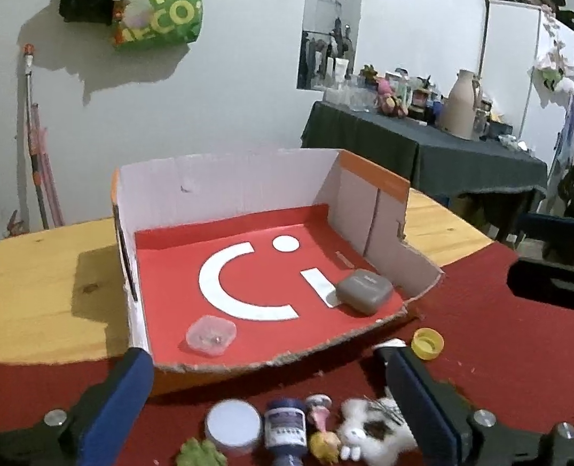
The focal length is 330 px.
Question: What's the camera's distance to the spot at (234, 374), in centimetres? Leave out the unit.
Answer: 22.0

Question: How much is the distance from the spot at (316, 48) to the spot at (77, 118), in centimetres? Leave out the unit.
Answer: 119.3

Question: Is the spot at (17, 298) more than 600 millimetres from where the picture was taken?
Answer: nope

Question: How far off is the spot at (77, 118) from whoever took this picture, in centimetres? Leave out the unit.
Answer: 119.2

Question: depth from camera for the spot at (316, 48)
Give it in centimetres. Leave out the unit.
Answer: 148.4

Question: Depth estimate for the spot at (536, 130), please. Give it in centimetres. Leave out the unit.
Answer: 156.6

